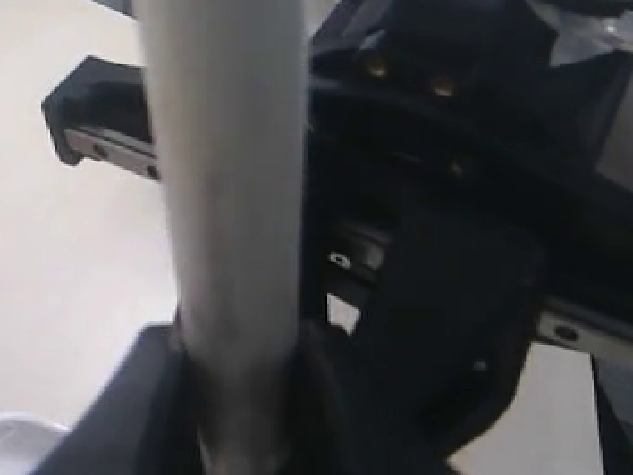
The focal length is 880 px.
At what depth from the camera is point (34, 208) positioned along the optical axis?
0.589 meters

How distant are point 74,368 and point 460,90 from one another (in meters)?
0.381

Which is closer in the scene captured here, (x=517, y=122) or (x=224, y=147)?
(x=224, y=147)

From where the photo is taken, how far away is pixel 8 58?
29.16 inches

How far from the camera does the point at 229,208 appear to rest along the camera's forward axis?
80 millimetres

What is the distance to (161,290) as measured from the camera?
1.872 ft

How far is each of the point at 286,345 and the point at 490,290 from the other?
51 mm

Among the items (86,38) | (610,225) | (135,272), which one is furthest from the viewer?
(86,38)

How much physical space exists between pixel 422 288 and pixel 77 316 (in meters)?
0.414

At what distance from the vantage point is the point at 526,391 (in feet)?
2.051

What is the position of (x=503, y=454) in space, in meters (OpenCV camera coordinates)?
(0.112, 0.131, 0.566)

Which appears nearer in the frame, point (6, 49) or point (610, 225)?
point (610, 225)

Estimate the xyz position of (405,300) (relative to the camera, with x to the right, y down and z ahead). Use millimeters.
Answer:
(14, 10, 142)

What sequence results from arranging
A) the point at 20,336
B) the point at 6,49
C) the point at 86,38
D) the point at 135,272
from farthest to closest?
the point at 86,38, the point at 6,49, the point at 135,272, the point at 20,336

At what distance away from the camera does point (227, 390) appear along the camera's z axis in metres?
0.103

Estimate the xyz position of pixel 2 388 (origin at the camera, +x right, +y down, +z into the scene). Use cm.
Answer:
(-16.5, 7.9, 46.2)

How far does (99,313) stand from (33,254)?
6.3 cm

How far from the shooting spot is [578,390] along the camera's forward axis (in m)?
0.649

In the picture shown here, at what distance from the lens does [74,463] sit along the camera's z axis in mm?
81

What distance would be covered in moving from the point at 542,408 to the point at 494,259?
0.498 m

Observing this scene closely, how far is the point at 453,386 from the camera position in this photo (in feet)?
0.456

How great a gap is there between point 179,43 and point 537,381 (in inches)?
23.89
